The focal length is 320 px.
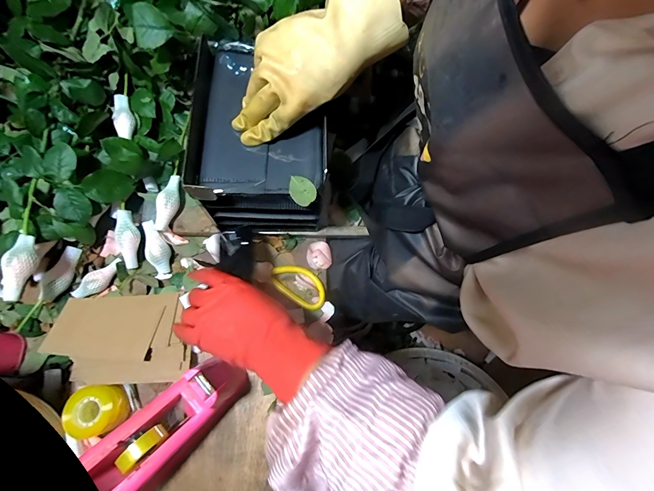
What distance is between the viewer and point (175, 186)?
47.7 cm

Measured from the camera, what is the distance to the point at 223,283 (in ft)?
1.183

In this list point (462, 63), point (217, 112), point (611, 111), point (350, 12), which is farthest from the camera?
point (217, 112)

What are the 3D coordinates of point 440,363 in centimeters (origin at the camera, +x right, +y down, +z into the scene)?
(31.2, 32.5, 89.0)

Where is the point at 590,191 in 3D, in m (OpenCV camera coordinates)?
(0.127, -0.026, 0.155)

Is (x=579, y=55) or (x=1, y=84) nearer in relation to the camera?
(x=579, y=55)

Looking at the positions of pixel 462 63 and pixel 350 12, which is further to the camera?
pixel 350 12

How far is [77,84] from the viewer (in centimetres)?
44.3

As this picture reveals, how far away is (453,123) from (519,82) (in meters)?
0.044

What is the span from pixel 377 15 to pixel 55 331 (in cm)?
56.1

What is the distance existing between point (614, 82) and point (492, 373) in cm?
126.4

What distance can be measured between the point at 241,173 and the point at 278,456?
0.283 m

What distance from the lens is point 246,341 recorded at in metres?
0.323

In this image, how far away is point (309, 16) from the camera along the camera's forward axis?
1.046 ft

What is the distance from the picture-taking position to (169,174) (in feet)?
1.595

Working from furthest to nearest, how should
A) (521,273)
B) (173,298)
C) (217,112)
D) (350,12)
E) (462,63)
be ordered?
(173,298)
(217,112)
(350,12)
(521,273)
(462,63)

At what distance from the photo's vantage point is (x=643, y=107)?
125 millimetres

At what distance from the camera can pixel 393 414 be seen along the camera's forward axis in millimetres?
227

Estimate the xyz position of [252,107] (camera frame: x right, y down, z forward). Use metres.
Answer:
(-0.084, -0.155, 0.362)

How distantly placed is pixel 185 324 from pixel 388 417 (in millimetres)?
239

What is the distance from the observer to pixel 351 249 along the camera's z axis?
20.51 inches

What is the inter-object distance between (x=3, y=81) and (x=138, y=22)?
0.900 ft

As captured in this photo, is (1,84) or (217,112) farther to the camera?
(1,84)
